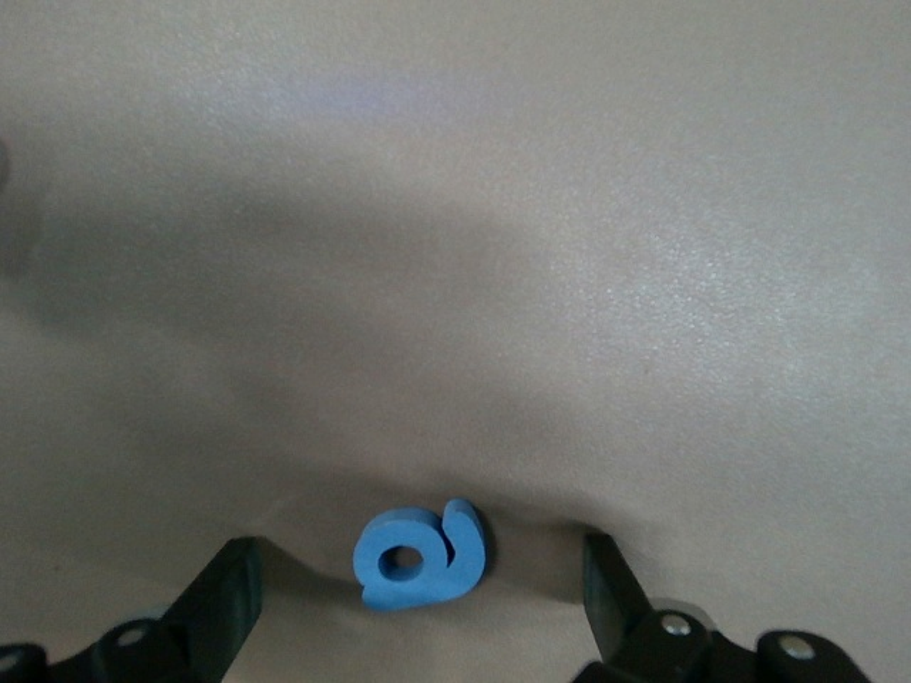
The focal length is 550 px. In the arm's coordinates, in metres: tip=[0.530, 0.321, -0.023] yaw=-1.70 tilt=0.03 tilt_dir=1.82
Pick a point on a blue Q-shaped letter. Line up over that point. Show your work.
Blue Q-shaped letter: at (447, 572)
Where the gripper would land: (422, 544)
Error right in the picture ≈ 0.008 m
Error up in the picture ≈ 0.006 m, ignoring height (the point only appears below the landing spot because of the viewpoint)
Picture right, in the arm's axes = (cos(yaw), sin(yaw)) = (cos(-1.70), sin(-1.70)) = (-0.129, -0.992)
Picture up, in the arm's axes = (-sin(yaw), cos(yaw)) = (0.992, -0.129)
Move = error right × picture right + error up × picture up = 0.008 × (-0.129, -0.992) + 0.006 × (0.992, -0.129) = (0.005, -0.009) m
New position = tip + move = (0.530, 0.321) + (0.005, -0.009) = (0.535, 0.312) m
Distance to move = √(0.005² + (-0.009)²) = 0.010 m
Lined up before the move (within 0.02 m)? 0.010 < 0.02, so yes
